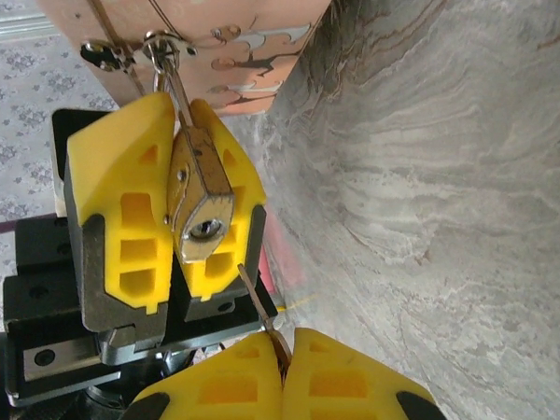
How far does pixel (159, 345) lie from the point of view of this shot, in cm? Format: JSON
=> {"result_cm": 12}
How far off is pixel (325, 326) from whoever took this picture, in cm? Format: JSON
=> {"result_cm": 31}
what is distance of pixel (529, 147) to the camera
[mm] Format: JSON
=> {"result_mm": 82}
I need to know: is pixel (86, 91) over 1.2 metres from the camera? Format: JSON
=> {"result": false}
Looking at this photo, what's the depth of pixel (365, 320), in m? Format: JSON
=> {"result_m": 0.21}
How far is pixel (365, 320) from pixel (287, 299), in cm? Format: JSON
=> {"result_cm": 26}
